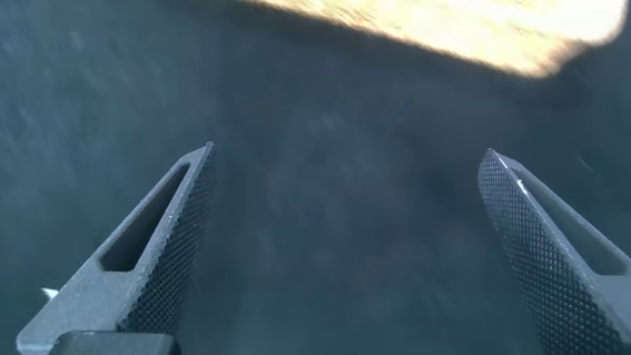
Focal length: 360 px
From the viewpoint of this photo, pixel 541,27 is 253 mm away.
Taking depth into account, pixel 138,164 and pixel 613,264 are 302 mm apart.
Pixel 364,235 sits 293 mm from the camera.
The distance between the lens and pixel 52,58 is 302 mm.
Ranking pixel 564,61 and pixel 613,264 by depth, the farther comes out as pixel 564,61.
